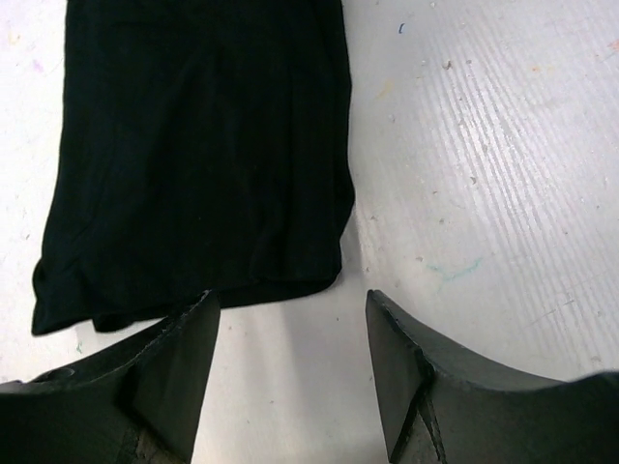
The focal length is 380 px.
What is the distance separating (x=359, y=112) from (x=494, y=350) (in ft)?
0.425

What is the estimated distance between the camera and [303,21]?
0.197 m

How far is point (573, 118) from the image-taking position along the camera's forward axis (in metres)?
0.163

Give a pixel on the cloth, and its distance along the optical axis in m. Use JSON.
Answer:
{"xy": [193, 155], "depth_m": 0.204}

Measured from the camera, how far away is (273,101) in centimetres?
19.6

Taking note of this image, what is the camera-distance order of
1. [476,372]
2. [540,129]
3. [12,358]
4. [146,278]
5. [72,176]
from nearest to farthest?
[476,372]
[540,129]
[146,278]
[72,176]
[12,358]

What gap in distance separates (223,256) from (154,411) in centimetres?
11.9

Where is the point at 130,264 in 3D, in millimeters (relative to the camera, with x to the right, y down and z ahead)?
(-100, 16, 201)

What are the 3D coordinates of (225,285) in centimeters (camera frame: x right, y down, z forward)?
(-4.7, 2.6, 19.8)

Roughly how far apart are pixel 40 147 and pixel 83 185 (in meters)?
0.072

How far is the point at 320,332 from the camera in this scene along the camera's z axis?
189 millimetres

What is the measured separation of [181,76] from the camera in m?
0.210

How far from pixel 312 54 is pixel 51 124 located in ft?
0.620

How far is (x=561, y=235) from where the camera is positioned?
161mm

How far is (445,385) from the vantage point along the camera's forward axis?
67 millimetres

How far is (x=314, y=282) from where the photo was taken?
0.613 feet

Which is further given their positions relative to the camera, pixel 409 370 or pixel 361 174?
pixel 361 174

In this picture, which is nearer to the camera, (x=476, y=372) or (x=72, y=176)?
(x=476, y=372)
